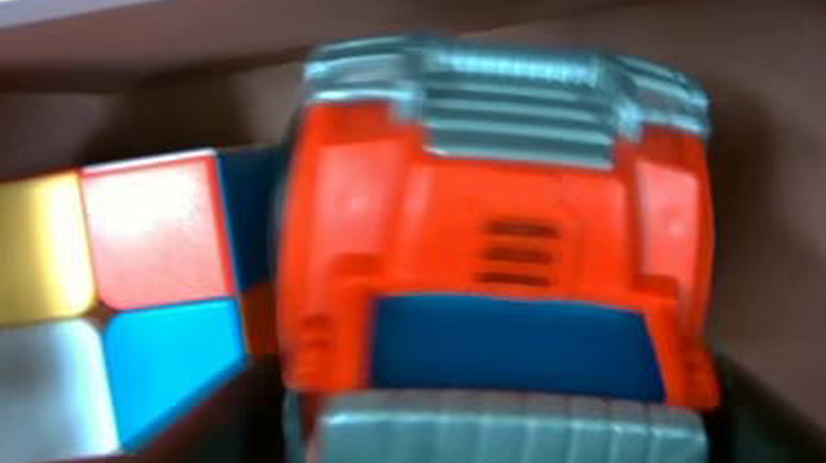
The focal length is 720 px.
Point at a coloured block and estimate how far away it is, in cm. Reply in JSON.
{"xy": [16, 220], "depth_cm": 12.1}
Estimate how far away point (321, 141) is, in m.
0.087
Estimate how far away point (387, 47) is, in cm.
9.4
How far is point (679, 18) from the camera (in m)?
0.166
